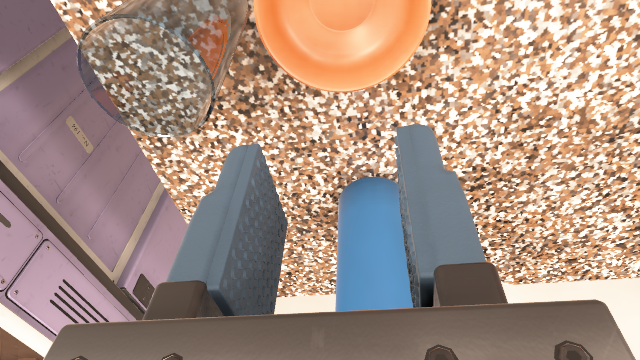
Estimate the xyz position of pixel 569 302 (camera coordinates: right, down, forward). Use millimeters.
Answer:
(38, 19, 61)

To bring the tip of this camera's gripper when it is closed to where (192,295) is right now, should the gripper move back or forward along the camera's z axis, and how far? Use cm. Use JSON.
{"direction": "back", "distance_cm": 5.0}

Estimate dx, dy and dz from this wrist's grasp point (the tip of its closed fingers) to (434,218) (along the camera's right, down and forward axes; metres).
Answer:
(0.020, 0.008, -0.046)

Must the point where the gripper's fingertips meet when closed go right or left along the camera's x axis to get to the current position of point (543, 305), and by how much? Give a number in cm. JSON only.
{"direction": "right", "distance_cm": 2.9}

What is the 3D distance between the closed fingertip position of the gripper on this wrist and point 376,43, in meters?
0.19

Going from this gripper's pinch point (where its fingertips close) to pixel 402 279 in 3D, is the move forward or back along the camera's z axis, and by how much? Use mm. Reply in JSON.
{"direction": "forward", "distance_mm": 178}

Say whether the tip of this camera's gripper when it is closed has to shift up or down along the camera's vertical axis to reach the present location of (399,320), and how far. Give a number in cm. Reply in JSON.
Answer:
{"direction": "down", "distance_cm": 2.2}

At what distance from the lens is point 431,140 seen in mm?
107

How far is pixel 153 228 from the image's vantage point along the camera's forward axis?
0.81m

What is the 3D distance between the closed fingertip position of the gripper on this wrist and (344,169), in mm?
265

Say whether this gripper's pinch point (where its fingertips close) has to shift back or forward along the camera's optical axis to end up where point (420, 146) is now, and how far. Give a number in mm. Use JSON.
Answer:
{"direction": "back", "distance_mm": 26}

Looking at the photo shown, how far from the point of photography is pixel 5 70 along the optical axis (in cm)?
52.6

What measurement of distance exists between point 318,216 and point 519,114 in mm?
224

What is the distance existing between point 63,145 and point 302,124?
48.1cm

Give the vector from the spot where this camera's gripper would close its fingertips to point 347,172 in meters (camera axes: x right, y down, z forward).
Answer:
(0.022, -0.008, 0.266)

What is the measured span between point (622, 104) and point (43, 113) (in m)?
0.73

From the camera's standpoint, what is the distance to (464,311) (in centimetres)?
6.3

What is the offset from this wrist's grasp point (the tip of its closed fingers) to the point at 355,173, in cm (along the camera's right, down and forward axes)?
(3.1, -0.7, 26.6)

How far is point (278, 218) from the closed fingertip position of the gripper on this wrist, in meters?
0.02

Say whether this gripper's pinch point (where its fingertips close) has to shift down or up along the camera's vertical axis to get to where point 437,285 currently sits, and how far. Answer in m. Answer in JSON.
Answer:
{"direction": "down", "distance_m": 0.020}
